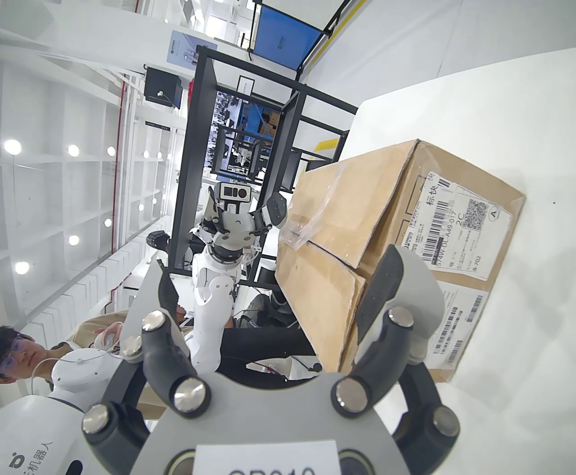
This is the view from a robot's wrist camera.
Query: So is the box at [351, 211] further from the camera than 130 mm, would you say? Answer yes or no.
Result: yes
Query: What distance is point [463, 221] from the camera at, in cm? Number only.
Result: 20.9
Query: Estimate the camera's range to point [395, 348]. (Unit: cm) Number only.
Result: 6.4
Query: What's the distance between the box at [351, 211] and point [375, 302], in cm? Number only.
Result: 17.8
